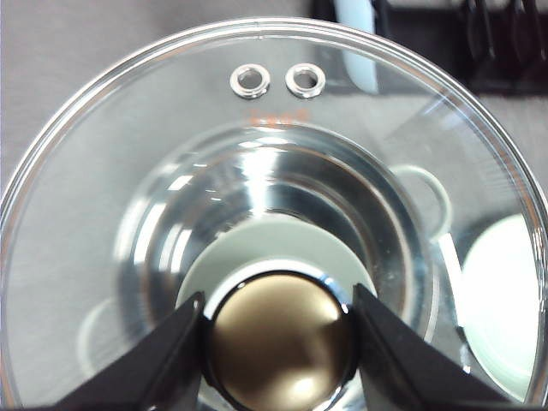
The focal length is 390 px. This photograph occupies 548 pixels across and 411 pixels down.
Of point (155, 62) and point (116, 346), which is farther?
point (116, 346)

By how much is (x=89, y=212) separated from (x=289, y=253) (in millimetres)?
123

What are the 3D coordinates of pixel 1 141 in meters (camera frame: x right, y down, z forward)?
(-0.326, -0.073, 0.448)

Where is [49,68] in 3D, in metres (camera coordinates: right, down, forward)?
(-0.285, -0.165, 0.472)

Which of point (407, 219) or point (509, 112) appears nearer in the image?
point (407, 219)

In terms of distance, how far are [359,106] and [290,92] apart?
0.037 metres

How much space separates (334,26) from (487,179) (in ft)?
0.335

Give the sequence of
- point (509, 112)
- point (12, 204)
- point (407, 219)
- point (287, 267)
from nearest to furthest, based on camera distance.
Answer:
point (287, 267) → point (12, 204) → point (407, 219) → point (509, 112)

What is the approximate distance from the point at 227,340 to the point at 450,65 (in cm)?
49.7

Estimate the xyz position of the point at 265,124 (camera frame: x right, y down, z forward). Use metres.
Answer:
(-0.011, -0.045, 0.215)

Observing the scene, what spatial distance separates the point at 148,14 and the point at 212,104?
0.383 metres

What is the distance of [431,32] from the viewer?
0.506 meters

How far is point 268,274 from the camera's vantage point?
11.0cm

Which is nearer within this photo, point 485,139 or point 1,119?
point 485,139

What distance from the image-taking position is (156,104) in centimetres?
18.6

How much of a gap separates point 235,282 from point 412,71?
0.431ft

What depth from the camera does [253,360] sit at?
0.345 ft

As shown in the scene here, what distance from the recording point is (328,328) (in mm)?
108

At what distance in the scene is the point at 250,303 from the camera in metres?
0.108

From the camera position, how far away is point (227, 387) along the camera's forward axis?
4.10 inches

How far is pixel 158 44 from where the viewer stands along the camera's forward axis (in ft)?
0.546

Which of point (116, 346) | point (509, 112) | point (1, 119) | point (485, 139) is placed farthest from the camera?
point (509, 112)

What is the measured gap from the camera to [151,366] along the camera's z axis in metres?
0.083
